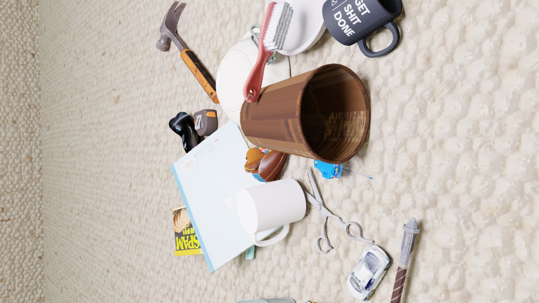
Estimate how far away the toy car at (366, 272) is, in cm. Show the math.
Edge pixels: (381, 248), (353, 296)
Real span across the line of sight ≈ 7.8 cm
Span in pixels = √((381 − 353)² + (296 − 248)²) = 56 px
Focal length ≈ 390 px
Distance = focal length × real span ÷ span in pixels = 390 × 7.8 ÷ 56 = 54.3 cm
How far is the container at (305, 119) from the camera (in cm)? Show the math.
Edge pixels: (240, 113), (370, 113)
Real span across the line of sight ≈ 19.5 cm
Span in pixels = 370 − 240 = 130 px
Distance = focal length × real span ÷ span in pixels = 390 × 19.5 ÷ 130 = 58.5 cm
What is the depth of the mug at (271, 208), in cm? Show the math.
Edge pixels: (239, 219), (306, 201)
Real span across the line of sight ≈ 11.5 cm
Span in pixels = √((306 − 239)² + (219 − 201)²) = 69 px
Distance = focal length × real span ÷ span in pixels = 390 × 11.5 ÷ 69 = 65.0 cm
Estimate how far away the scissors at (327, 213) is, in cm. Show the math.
Edge pixels: (305, 166), (373, 242)
Real span across the line of sight ≈ 15.9 cm
Span in pixels = √((373 − 305)² + (242 − 166)²) = 102 px
Distance = focal length × real span ÷ span in pixels = 390 × 15.9 ÷ 102 = 60.8 cm
